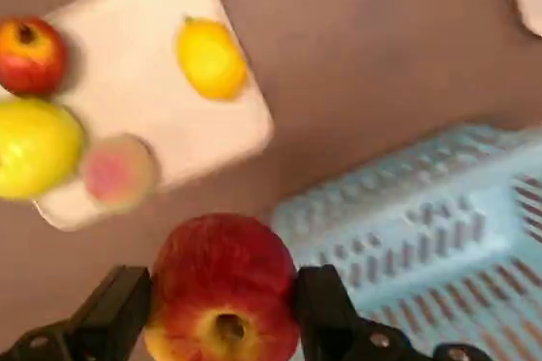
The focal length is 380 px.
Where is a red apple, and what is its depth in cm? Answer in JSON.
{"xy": [222, 289], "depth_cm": 12.3}
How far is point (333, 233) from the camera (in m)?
0.261
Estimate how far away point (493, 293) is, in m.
0.400
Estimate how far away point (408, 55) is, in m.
0.393
